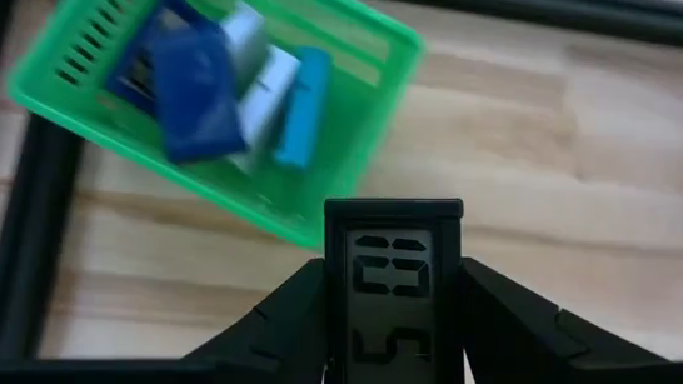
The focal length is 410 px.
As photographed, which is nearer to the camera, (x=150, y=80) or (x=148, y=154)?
(x=148, y=154)

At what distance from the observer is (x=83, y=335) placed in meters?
0.215

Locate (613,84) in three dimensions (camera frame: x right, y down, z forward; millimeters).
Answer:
(172, -68, 249)

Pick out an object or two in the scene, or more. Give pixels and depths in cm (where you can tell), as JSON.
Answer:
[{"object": "digit display", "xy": [393, 238], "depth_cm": 9.9}, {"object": "green basket", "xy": [355, 124]}]

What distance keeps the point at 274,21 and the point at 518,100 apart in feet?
0.496

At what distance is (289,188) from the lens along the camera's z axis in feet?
0.755

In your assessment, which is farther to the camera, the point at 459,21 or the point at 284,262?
the point at 459,21

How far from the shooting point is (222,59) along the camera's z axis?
0.189 meters

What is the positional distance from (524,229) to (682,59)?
159 millimetres

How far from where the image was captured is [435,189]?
23.4 cm

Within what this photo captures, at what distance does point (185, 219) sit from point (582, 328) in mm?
205

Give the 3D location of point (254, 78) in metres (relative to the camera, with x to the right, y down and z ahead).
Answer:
(-0.048, -0.063, 0.229)

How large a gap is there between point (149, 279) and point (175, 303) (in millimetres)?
19

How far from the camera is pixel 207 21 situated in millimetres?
224

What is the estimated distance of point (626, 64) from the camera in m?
0.251

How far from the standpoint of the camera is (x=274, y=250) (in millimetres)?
226

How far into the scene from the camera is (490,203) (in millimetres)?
234
